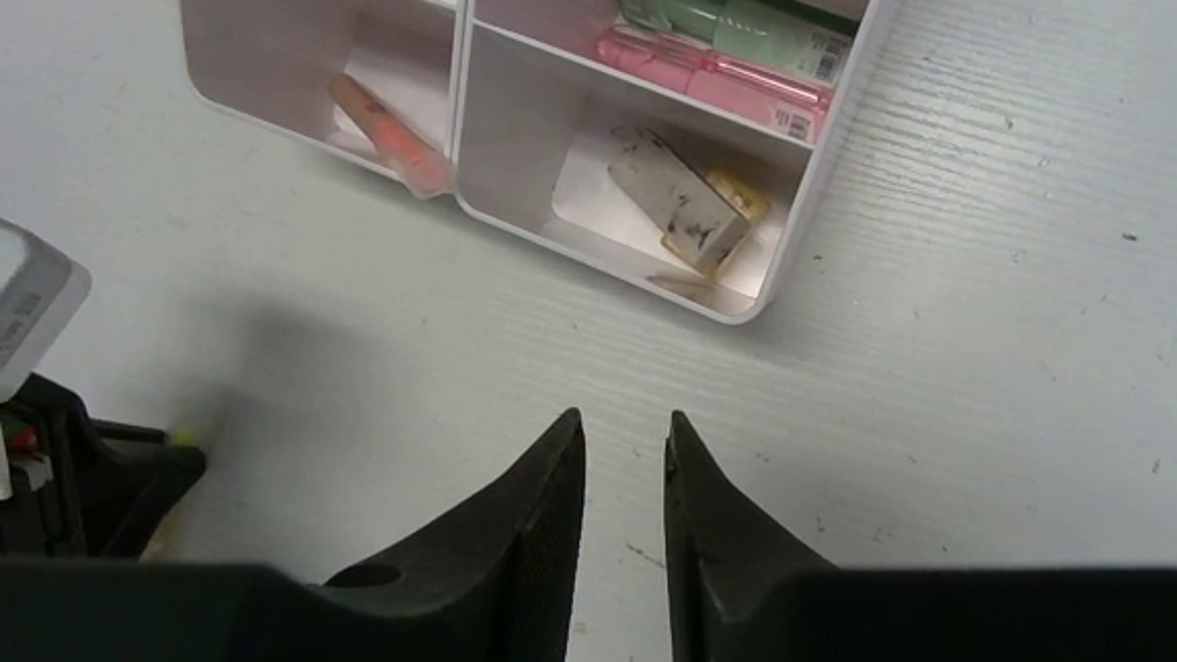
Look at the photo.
The vector from the pink marker at 709,77 to the bins at 473,101 has a length of 8.0 centimeters.
The vector from the green marker at 740,23 to the tan eraser at 687,202 has a length of 6.2 centimeters.
The estimated width of the tan eraser at 687,202 is 2.0 centimeters.
